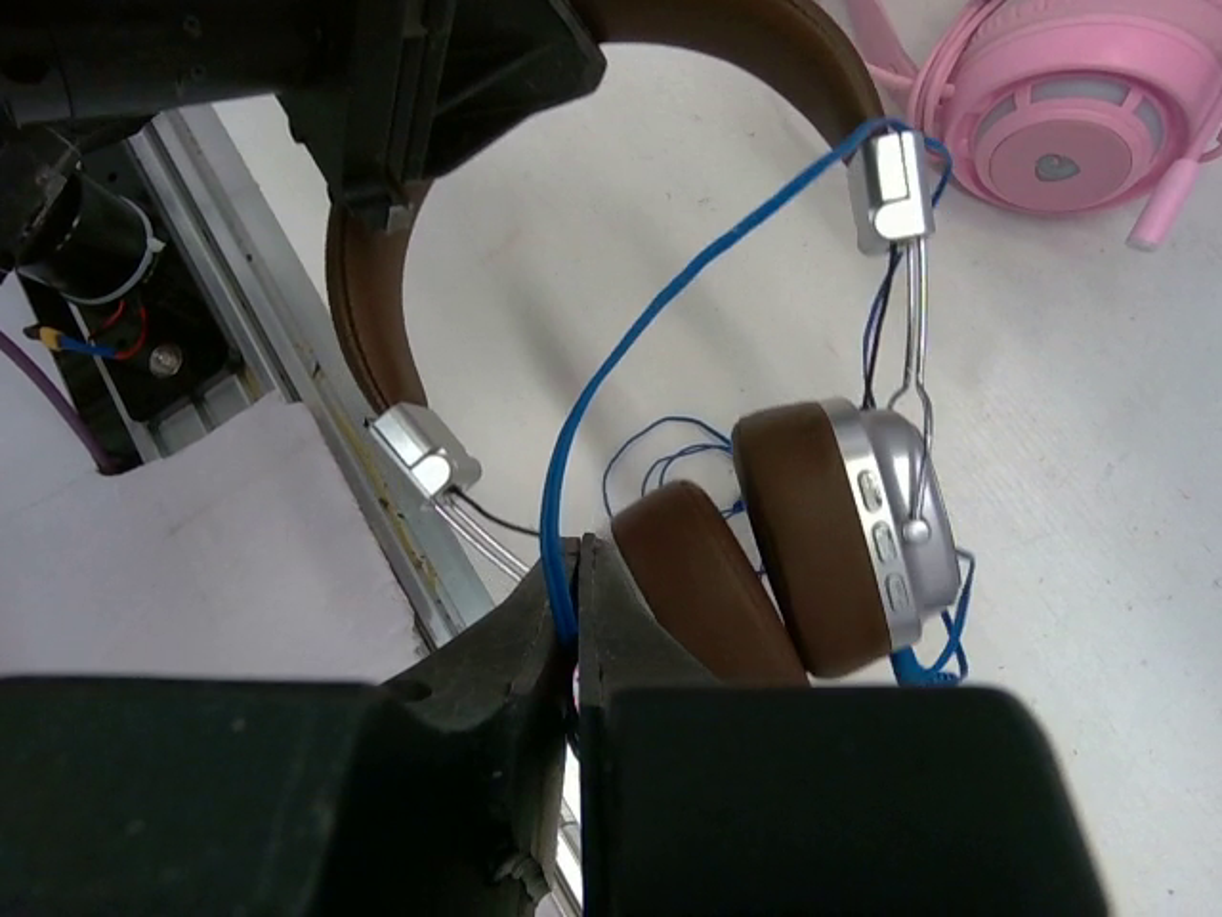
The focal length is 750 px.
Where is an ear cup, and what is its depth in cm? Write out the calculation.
Location: (787, 453)
Edge pixels: (772, 409), (851, 670)
Apparent size = sqrt((851 - 772)**2 + (670 - 409)**2) = 273 px
True size ~ 6.7 cm
Distance = focal length * true size / apparent size = 750 * 6.7 / 273 = 18.4 cm
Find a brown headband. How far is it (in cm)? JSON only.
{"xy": [787, 42], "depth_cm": 19.0}
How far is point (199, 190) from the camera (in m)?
0.454
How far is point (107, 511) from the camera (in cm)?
41.4
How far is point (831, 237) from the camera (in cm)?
37.9
